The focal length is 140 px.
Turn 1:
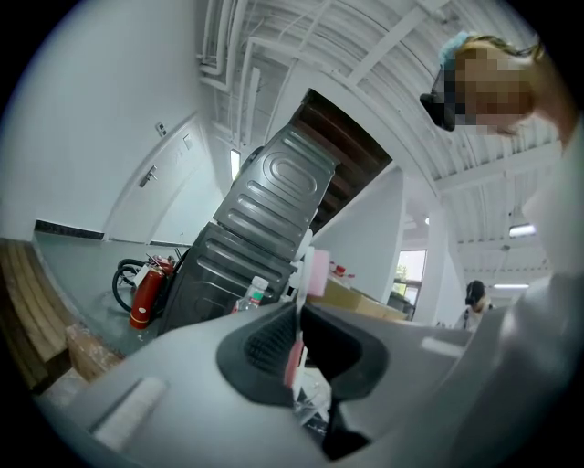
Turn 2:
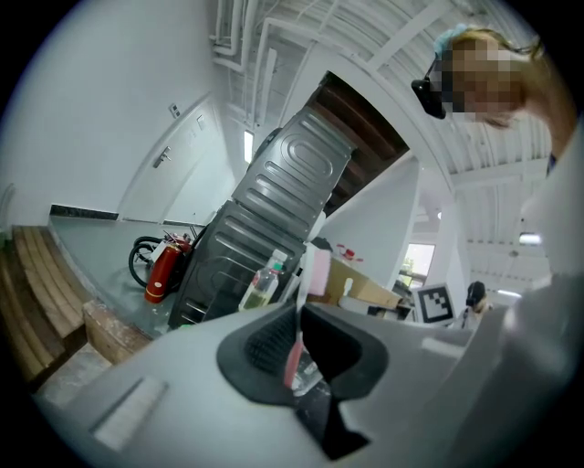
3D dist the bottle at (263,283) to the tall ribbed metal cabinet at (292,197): 0.5 m
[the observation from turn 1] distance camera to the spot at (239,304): 0.3 m
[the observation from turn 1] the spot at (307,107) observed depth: 1.2 m
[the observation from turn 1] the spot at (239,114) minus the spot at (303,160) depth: 0.6 m
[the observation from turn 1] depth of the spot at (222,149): 2.4 m
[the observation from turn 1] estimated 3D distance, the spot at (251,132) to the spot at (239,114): 0.4 m
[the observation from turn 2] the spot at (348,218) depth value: 2.0 m
